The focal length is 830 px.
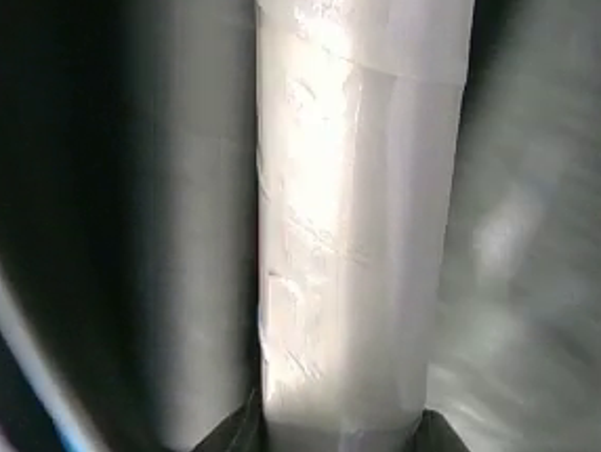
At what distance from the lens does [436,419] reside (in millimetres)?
129

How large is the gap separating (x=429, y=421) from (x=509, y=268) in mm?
49

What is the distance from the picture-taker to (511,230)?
16.2 centimetres

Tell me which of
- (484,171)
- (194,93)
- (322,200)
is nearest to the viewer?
(322,200)

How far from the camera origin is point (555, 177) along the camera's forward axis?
0.150 metres

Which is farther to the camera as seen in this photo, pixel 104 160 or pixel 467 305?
pixel 467 305

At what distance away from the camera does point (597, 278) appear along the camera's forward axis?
151mm

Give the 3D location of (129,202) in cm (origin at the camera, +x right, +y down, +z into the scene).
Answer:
(-2.9, -0.4, 14.4)

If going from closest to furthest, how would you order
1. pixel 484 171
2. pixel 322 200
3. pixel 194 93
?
pixel 322 200 < pixel 194 93 < pixel 484 171

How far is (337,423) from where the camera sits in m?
0.120

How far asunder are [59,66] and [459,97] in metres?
0.061

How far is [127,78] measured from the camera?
0.134 m

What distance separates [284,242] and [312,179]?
11 mm

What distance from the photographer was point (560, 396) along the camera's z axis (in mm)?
168

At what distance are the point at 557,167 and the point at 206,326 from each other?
0.070m

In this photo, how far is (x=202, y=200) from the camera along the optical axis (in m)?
0.138

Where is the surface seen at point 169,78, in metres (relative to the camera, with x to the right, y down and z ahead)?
(-0.020, -0.022, 0.132)

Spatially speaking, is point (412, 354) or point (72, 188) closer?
point (412, 354)

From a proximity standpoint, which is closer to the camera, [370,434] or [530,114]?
[370,434]

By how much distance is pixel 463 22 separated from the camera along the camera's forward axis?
10.5 centimetres

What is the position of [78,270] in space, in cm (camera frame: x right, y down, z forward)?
(-3.8, 0.8, 14.7)

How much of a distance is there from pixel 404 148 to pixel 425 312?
0.087ft

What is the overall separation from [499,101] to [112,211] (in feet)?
0.237
